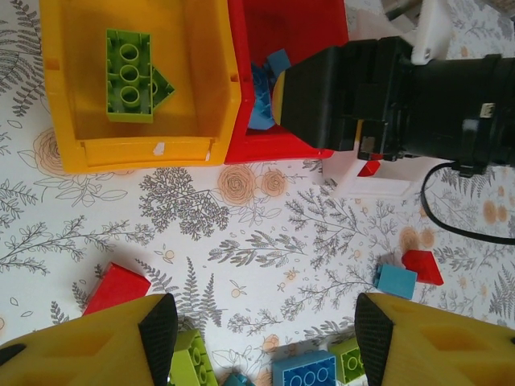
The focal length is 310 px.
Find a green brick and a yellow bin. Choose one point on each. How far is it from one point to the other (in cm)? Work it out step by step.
Green brick: pixel (191, 370), depth ≈ 23.6 cm
Yellow bin: pixel (203, 108), depth ≈ 27.2 cm
Difference in the image plane ≈ 20.9 cm
Depth difference = 27.2 − 23.6 = 3.6 cm
Straight-line distance = √(difference in the image plane² + depth difference²) = √(20.9² + 3.6²) = 21.2 cm
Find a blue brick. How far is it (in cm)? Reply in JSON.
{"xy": [314, 369], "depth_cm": 30.6}
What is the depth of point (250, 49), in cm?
32.4
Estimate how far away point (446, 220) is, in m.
0.463
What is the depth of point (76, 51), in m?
0.248
